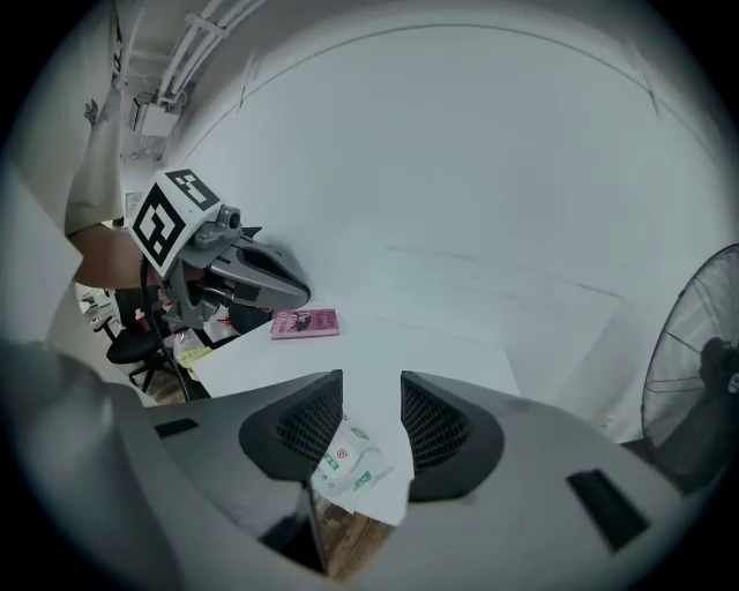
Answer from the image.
Quick check: how far is point (326, 337) from the pink book at (305, 323)?
0.105 metres
Quick check: how far is point (412, 318) from point (282, 282)?
0.617 metres
Quick check: how far is point (500, 283) from point (336, 322)?
0.640 metres
Quick check: how far is point (515, 306) from point (366, 378)?
0.588 metres
Distance from camera: which is greater, the pink book at (305, 323) or point (366, 378)?
the pink book at (305, 323)
